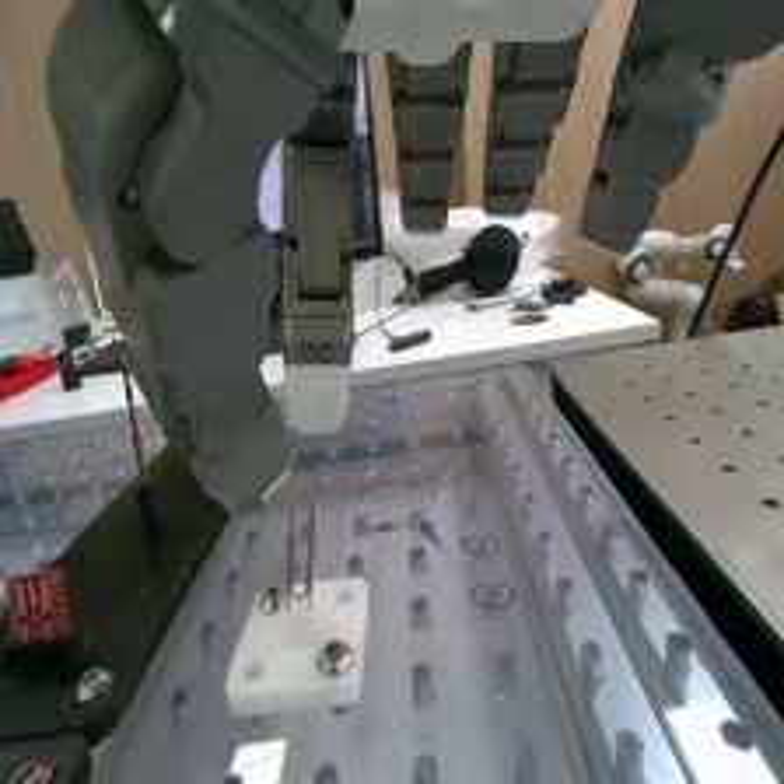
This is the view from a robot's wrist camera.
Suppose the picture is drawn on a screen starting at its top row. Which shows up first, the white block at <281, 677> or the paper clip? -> the paper clip
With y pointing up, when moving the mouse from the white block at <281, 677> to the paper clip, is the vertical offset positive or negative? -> positive
